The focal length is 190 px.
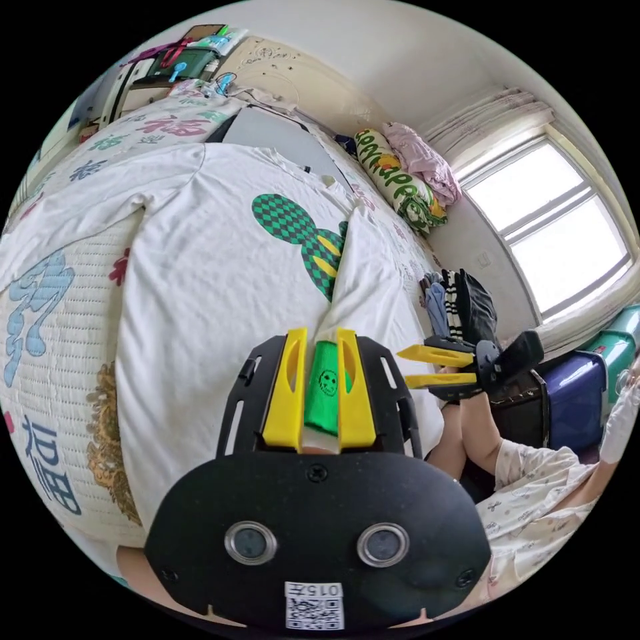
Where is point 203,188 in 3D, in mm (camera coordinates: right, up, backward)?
(-269, 314, -303)

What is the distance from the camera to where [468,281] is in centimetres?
80.5

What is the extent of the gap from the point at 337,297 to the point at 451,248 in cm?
229.1

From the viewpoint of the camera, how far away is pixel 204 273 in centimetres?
26.1

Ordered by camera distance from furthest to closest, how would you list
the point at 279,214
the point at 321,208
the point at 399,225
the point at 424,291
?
1. the point at 399,225
2. the point at 424,291
3. the point at 321,208
4. the point at 279,214

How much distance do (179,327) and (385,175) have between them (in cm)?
223.5

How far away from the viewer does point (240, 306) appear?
0.932 feet

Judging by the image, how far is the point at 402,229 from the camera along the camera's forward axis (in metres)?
1.402

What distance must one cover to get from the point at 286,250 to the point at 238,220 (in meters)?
0.126

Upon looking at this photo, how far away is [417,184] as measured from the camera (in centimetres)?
139.6

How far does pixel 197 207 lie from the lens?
282 mm

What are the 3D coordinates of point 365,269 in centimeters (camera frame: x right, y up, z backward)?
(13.3, 17.7, -55.4)

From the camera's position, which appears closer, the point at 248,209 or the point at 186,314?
the point at 186,314

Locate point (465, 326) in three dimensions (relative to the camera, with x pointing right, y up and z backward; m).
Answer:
(0.692, 0.003, -0.747)

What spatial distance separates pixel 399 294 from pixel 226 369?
0.653m

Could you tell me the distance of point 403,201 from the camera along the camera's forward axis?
60.66 inches

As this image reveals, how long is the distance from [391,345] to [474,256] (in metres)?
2.115

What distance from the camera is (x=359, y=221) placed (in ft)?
2.236

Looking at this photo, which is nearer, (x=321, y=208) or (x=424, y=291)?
(x=321, y=208)

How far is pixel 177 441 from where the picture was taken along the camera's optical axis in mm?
162

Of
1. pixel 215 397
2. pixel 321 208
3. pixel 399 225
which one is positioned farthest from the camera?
pixel 399 225

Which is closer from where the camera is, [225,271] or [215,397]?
[215,397]

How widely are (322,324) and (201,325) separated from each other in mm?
224
